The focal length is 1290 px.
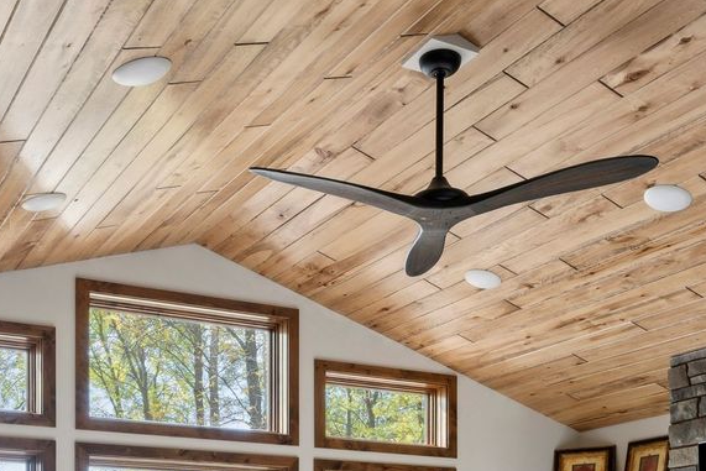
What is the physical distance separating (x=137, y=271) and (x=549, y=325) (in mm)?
2301

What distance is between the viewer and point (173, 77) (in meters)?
4.37

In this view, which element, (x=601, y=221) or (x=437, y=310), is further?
(x=437, y=310)

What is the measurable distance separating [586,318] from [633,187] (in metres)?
1.61

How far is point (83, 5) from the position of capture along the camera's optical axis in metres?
3.51

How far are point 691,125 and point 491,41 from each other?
93 centimetres

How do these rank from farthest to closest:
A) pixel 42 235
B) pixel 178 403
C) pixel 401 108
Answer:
1. pixel 178 403
2. pixel 42 235
3. pixel 401 108

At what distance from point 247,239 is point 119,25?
3337 mm

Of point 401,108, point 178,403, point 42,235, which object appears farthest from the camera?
point 178,403

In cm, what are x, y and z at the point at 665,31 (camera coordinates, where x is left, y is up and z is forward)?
(-107, 70, 449)

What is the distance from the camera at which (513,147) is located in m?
5.42

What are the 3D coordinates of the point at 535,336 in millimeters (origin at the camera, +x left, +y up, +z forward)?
(-1043, -580, 7406)

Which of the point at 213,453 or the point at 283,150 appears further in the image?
the point at 213,453

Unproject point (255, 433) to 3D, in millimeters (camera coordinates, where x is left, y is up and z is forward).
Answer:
(558, -1130, 7332)

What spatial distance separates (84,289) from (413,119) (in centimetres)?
244

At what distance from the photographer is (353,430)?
782 centimetres

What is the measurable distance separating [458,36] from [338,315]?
3.48 m

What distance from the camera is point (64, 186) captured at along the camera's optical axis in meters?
5.32

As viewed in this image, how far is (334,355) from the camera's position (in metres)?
7.76

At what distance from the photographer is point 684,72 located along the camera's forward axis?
4.70 m

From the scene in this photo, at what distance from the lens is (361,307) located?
7.63 metres

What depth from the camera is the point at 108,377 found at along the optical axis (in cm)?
697

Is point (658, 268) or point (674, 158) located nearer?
point (674, 158)
